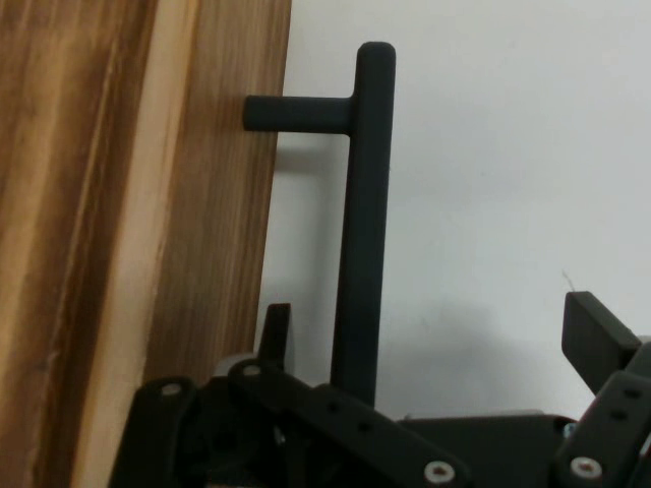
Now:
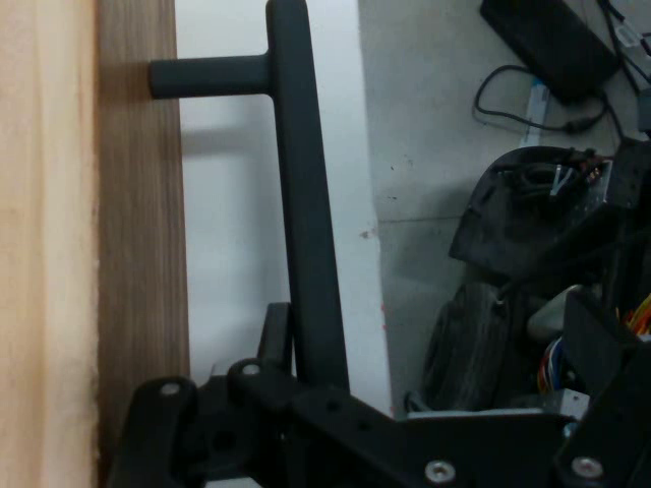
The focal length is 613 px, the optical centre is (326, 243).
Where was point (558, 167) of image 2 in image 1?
out of view
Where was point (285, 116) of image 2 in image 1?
moved
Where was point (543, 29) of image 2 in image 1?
out of view
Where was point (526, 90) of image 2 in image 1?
out of view
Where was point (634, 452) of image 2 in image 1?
on the gripper
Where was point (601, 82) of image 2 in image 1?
out of view
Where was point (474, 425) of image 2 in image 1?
on the gripper
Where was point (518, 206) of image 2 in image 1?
out of view
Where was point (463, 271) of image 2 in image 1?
out of view
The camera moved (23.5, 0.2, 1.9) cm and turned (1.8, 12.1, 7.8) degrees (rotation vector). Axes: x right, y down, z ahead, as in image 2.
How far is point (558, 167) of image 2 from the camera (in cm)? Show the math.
In image 1: out of view, so can't triangulate
Depth ~ 69.8 cm
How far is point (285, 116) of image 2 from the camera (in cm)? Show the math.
In image 1: it moved, so can't triangulate
Depth ~ 17.9 cm
